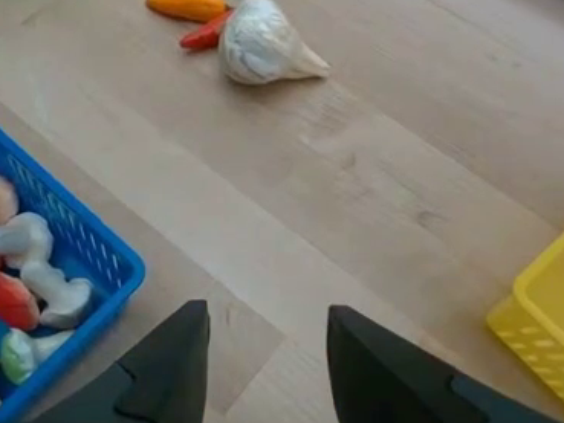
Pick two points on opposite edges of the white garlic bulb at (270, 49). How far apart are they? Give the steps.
Real span ≈ 4.1 cm
Edge pixels: (235, 80), (295, 29)
Span in the image = sqrt((295 - 235)^2 + (80 - 29)^2) = 79 px
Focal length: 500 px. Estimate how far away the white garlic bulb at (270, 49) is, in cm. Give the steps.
Depth = focal length * real span / span in the image = 500 * 4.1 / 79 = 25.9 cm
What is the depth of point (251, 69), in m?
0.272
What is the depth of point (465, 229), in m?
0.266
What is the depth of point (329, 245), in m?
0.261
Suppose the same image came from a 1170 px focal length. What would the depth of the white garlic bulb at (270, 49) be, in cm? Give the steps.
Depth = focal length * real span / span in the image = 1170 * 4.1 / 79 = 60.7 cm
